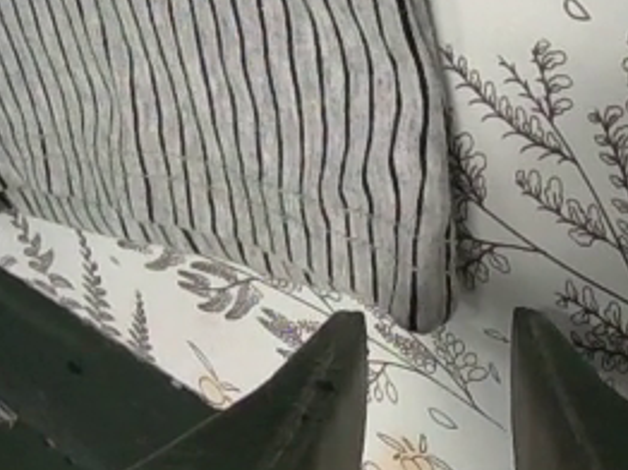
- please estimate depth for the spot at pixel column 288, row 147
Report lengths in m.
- 0.177 m
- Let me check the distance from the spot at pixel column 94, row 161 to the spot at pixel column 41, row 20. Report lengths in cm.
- 3.3 cm
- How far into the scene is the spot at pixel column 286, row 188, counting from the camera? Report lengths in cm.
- 18.1 cm
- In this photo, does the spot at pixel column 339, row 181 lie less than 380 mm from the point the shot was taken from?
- yes
